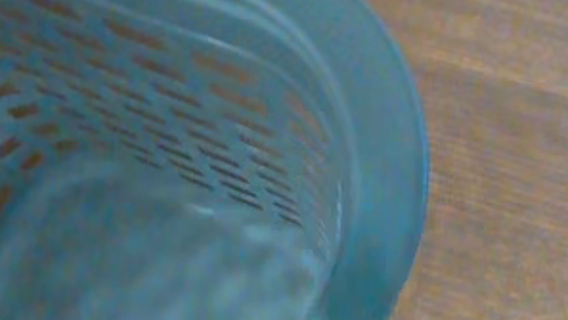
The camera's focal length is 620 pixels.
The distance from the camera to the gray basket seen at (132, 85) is 27 centimetres.
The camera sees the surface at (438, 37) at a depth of 46 centimetres.
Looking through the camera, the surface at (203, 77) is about 22 centimetres away.
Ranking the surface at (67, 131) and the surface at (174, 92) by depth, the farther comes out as the surface at (67, 131).
